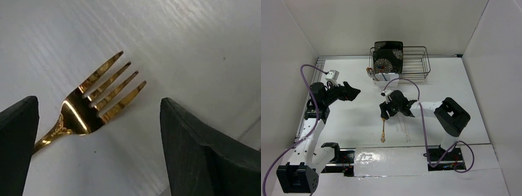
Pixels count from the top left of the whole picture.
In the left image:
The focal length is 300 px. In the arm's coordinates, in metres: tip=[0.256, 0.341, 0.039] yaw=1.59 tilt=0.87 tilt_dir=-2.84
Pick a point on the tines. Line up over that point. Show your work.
Tines: at (96, 102)
Spot straight below the gripper: (110, 98)
Gap right in the picture: about -0.009 m
Gap up in the picture: about -0.004 m
Picture right, in the arm's axes = (cos(yaw), sin(yaw)) = (cos(1.59), sin(1.59)) = (-0.019, 1.000)
Picture up, in the arm's axes = (-sin(yaw), cos(yaw)) = (-1.000, -0.019)
Move = gap right * picture right + gap up * picture up = -0.009 * (-0.019, 1.000) + (-0.004) * (-1.000, -0.019) = (0.004, -0.009) m
New position = tip + move = (0.256, 0.341) + (0.004, -0.009) = (0.260, 0.332) m
Length of the move = sqrt(0.004^2 + (-0.009)^2) = 0.010 m
Already lined up (within 0.02 m)? 0.010 < 0.02, so yes
